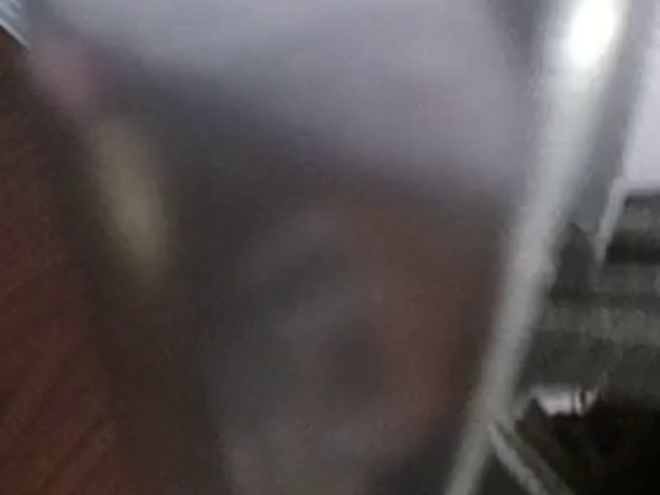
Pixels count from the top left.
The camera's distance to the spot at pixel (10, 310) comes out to 46.0 centimeters.
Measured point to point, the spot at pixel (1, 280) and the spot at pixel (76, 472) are 13.4 centimeters apart.
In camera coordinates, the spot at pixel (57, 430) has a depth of 43.4 centimeters.
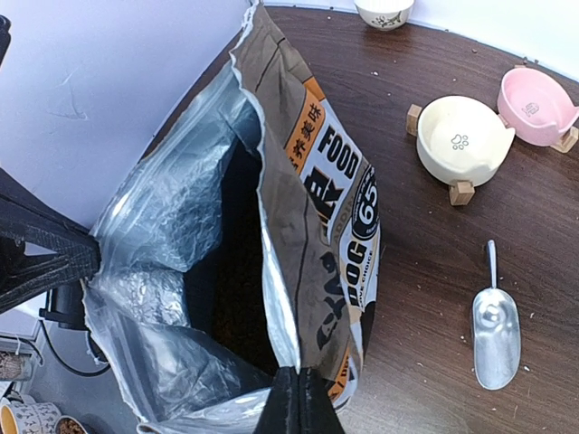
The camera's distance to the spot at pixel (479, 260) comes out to 33.8 centimeters.
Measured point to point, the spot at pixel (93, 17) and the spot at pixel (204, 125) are 51.6 centimeters apart.
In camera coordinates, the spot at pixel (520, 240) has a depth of 32.9 centimeters.
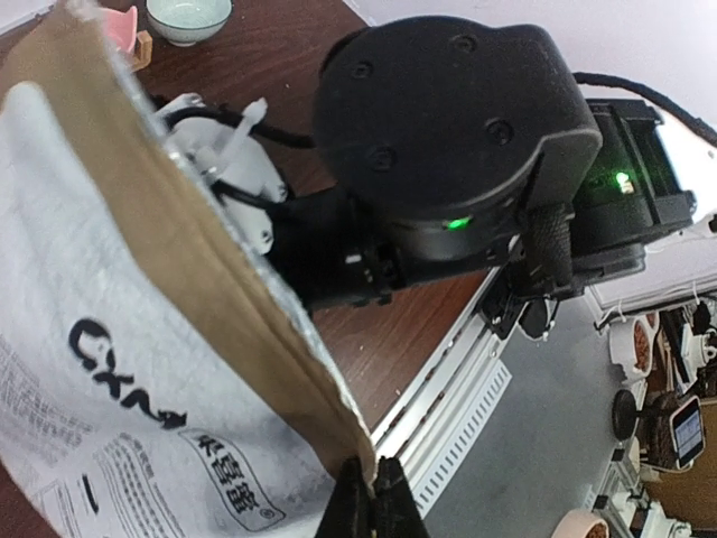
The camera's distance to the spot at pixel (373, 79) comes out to 8.0 centimeters.
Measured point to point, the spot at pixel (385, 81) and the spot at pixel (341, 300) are 10.6 centimeters apart.
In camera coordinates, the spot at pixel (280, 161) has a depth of 41.9 centimeters.
